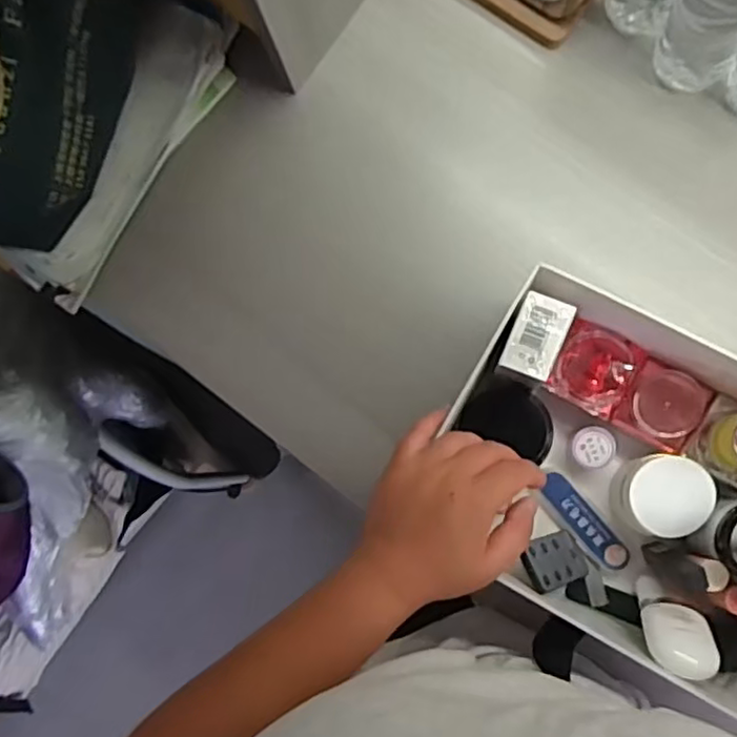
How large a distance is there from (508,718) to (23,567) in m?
0.71

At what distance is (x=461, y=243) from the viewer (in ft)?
2.00

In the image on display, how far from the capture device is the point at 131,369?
3.218 ft

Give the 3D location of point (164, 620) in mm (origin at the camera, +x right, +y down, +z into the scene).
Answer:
(-482, 599, 1531)

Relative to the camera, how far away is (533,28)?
60.5 cm

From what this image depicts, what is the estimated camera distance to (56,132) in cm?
56.0

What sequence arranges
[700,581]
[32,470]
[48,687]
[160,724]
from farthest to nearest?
[48,687]
[32,470]
[700,581]
[160,724]

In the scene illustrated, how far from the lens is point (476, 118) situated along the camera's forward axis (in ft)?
2.02

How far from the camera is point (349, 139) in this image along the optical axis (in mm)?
625

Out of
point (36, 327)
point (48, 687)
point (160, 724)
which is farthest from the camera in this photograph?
point (48, 687)

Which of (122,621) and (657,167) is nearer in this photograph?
(657,167)

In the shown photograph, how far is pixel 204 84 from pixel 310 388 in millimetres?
282

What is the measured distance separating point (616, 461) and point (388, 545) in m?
0.23

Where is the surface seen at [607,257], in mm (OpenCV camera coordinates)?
(197, -88, 586)

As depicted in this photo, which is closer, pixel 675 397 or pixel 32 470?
pixel 675 397

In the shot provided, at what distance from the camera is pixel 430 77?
0.62 metres

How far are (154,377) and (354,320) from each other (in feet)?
1.79

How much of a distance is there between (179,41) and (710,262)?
48.0cm

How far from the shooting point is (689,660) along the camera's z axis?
445mm

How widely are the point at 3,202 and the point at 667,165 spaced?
0.53 m

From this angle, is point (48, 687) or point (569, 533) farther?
point (48, 687)

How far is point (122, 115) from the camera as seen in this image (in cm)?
61.1

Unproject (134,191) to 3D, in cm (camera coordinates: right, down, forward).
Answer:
(-21.1, -15.4, 63.7)
